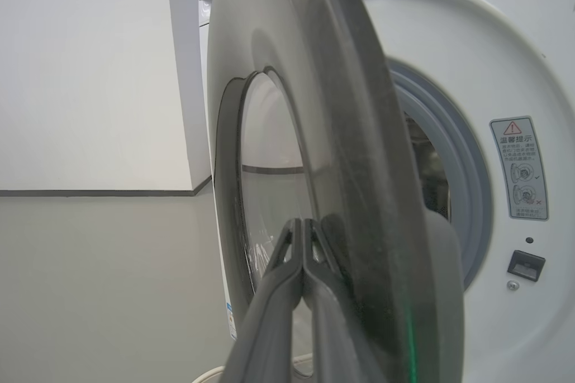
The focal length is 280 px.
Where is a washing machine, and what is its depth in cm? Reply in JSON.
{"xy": [443, 97], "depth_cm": 21.3}
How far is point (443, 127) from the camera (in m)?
0.218
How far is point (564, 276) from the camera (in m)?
0.180
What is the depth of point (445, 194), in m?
0.228
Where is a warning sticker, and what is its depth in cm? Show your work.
Pixel: (513, 132)
Opposite edges: (510, 118), (532, 219)
Apparent size = sqrt((532 - 510)^2 + (219 - 118)^2) = 103 px
True size: about 7.3 cm
Depth = focal length * true size / apparent size = 280 * 7.3 / 103 = 19.8 cm
